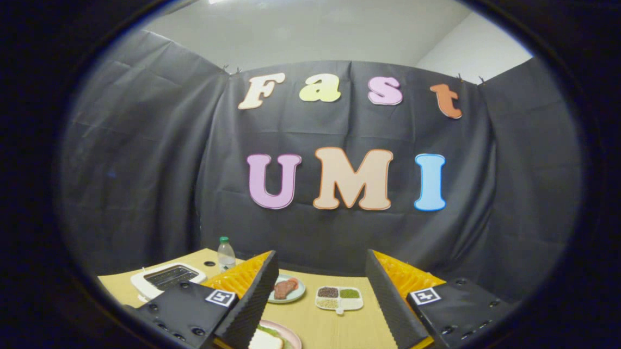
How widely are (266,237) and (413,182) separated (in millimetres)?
749

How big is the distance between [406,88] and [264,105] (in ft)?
2.559

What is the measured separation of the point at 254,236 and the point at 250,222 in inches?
3.22

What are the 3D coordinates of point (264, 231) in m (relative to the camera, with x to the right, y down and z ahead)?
(-0.227, 0.313, 0.808)

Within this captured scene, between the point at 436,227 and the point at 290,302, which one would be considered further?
the point at 436,227

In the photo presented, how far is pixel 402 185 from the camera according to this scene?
27.67 inches

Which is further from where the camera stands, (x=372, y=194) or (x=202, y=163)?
(x=202, y=163)

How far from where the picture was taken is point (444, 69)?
1071mm

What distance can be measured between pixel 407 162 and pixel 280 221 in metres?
0.658

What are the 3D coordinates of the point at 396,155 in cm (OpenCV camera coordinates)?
(38.0, -10.3, 72.5)

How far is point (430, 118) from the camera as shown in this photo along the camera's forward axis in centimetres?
70.8

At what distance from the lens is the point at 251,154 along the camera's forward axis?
866 mm

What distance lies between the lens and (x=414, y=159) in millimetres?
705

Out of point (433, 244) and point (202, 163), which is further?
point (202, 163)

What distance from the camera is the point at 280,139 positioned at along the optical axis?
2.767 feet

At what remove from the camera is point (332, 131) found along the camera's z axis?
2.611ft

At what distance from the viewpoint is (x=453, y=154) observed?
2.167 ft

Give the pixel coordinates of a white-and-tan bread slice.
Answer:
(266,341)
